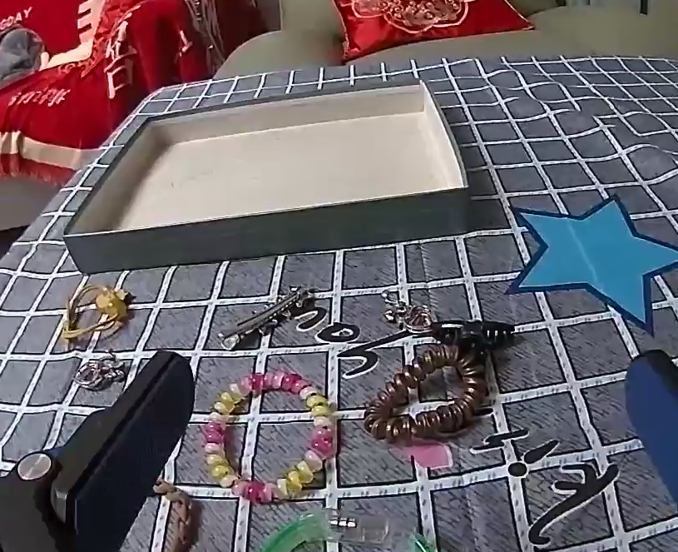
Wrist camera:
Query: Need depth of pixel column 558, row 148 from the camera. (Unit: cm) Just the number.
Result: 39.8
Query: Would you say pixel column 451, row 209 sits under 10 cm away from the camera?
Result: No.
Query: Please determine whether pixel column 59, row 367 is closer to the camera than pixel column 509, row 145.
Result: Yes.
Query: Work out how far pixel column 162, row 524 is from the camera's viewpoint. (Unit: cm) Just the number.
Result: 20.4
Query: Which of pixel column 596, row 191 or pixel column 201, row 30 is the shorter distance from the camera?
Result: pixel column 596, row 191
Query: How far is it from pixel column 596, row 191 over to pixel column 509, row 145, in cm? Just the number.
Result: 9.7
